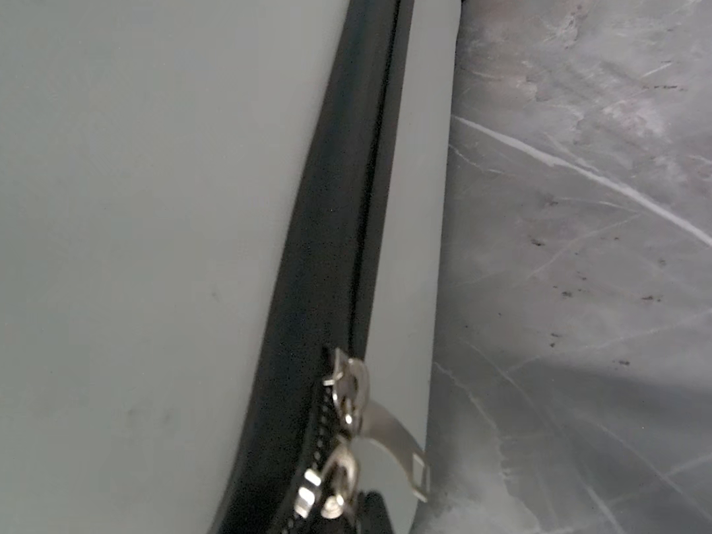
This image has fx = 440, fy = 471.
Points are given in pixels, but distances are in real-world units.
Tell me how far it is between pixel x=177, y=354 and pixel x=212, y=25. My estimate is 5.2 centimetres.
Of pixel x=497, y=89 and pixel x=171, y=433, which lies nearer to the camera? Pixel x=171, y=433.
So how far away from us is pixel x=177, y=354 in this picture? Depth: 6.6 centimetres.
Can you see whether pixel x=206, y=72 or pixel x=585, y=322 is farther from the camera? Farther: pixel x=585, y=322
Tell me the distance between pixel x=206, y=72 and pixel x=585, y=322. roughly 16.8 centimetres
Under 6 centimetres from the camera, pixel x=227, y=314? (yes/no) No
